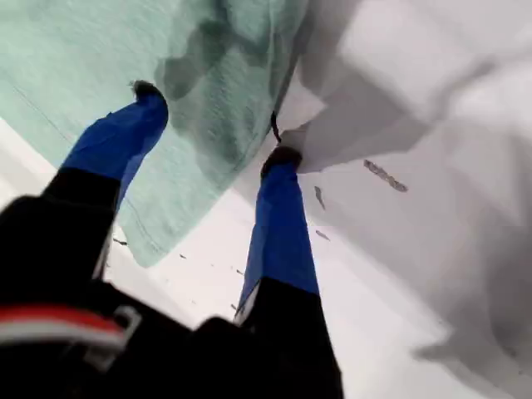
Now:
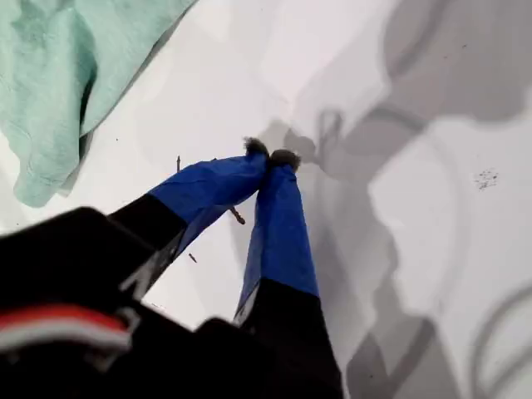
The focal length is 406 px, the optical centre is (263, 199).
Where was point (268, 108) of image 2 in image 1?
[409, 37]
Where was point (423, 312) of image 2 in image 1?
out of view
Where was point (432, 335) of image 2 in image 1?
out of view
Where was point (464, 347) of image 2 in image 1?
out of view
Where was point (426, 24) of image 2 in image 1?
out of view
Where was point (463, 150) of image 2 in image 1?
out of view
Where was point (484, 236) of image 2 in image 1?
out of view
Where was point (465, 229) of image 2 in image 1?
out of view
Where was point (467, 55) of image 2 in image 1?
out of view
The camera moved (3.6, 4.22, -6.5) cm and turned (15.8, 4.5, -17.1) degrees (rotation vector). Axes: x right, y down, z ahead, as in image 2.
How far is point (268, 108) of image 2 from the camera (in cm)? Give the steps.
Same point in image 1: (409, 37)
Lens distortion: small
Corrected for the turn = (409, 37) rotated by (-15.8, -4.5, 17.1) degrees = (389, 198)
Shift in x = 389 - 268 = 121 px
Pixels from centre = 389 - 263 = 126 px
Depth = (focal length × move right - pixels from centre × move ahead) / shift = (406 × 3.6 - 126 × (-6.5)) / 121 = (1461.6 - (-819)) / 121 = 2280.6 / 121 = 18.8 cm
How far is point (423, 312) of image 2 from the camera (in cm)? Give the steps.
Same point in image 1: out of view, so can't triangulate
Estimated depth ≈ 16.6 cm
